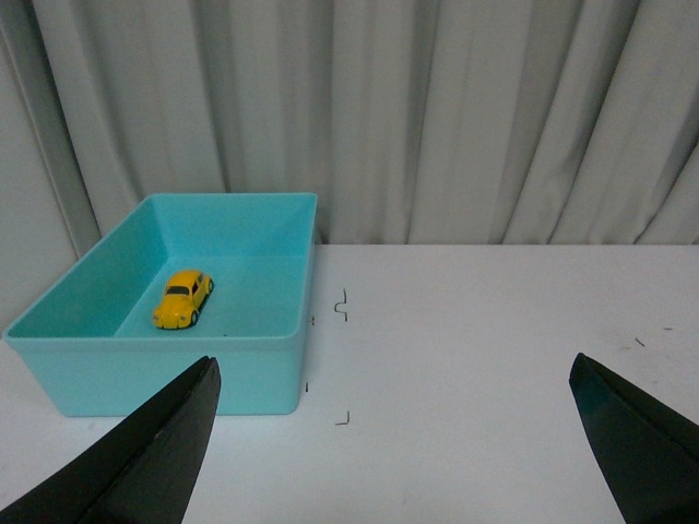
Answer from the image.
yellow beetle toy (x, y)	181,300
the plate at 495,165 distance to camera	plate not found
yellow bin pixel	yellow bin not visible
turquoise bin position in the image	284,360
